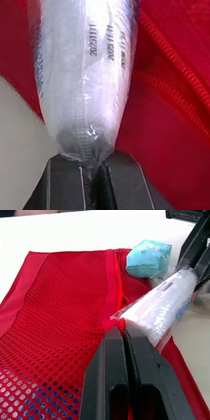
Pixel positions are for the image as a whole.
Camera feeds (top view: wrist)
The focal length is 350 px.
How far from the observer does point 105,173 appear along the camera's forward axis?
78 millimetres

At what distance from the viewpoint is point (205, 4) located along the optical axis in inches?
5.65

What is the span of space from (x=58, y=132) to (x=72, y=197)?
0.023 meters

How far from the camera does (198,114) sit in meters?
0.118

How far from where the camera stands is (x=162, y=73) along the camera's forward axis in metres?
0.122

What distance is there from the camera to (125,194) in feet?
0.227

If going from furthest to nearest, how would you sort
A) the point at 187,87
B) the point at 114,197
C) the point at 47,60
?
the point at 187,87, the point at 47,60, the point at 114,197

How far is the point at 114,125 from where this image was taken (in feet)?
0.293

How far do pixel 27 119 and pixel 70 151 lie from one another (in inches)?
2.29

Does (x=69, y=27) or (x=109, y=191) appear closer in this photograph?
(x=109, y=191)

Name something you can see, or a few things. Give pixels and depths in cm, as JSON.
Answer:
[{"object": "plastic-wrapped white roll", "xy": [83, 51], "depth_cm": 9.3}]

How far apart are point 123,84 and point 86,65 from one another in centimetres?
1.2

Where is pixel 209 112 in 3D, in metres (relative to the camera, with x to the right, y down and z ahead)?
(0.032, 0.003, 0.116)

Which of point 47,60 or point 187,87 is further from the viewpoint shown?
point 187,87

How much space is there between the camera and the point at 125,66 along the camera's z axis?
98 mm

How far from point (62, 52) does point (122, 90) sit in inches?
0.74

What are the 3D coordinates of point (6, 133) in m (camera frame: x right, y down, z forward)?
(-0.039, 0.011, 0.134)

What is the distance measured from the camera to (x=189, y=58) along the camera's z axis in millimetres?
122
